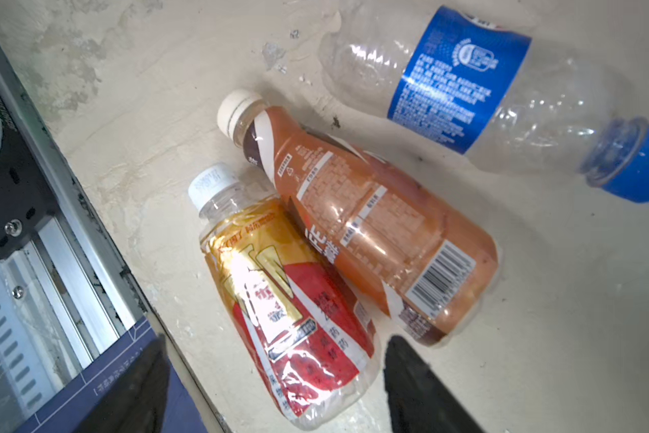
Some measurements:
For someone standing across from the camera and looking straight back at it, is the blue-labelled bottle located at (490, 90) to the left or right of the white cap located at (215, 179)? left
Which side edge of the image is the brown bottle located at (408, 249) not nearer to than the white cap located at (215, 179), right or left? left
Viewing this photo on a small screen that starts at the top and scrolls down, which of the blue-labelled bottle located at (490, 90) or the brown bottle located at (408, 249) comes into view first? the blue-labelled bottle
